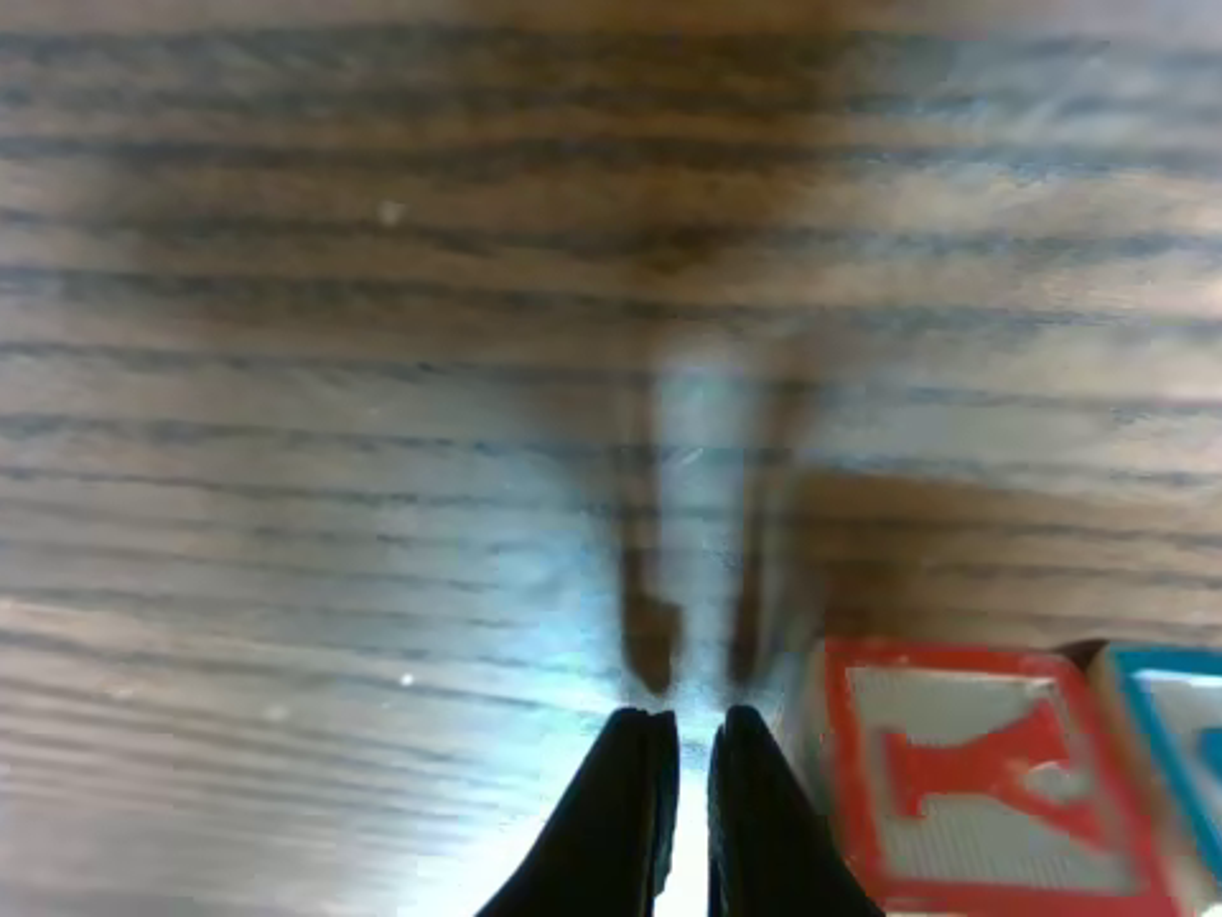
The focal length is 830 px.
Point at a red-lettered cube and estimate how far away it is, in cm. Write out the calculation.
Position in the image: (963, 783)
Endpoints: (828, 778), (1129, 778)
Span in the image = 1129 − 828 = 301 px
Actual span ≈ 3.0 cm
Distance = focal length × actual span / span in the image = 830 × 3.0 / 301 = 8.3 cm
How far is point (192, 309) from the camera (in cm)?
6.9
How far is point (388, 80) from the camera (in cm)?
5.8
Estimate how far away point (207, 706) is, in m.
0.104
